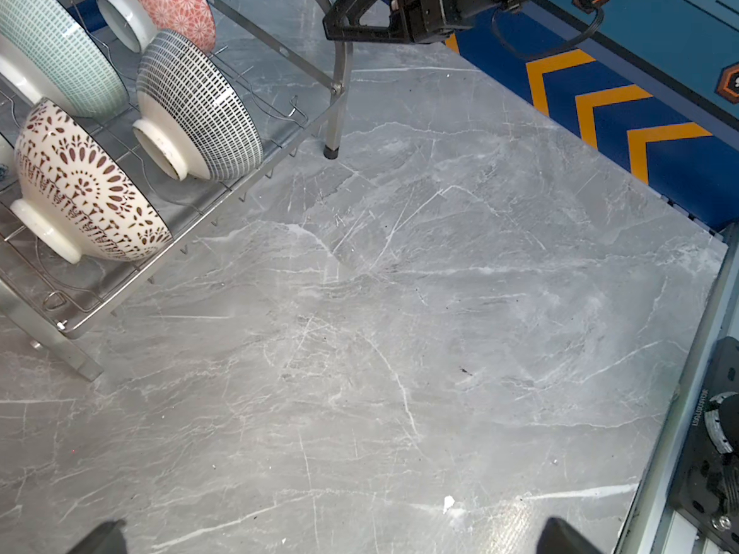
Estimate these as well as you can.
Could you tell me the width of the white patterned bowl at (81, 203), in metres? Answer in a sentence.
Edge to edge, the white patterned bowl at (81, 203) spans 0.065 meters.
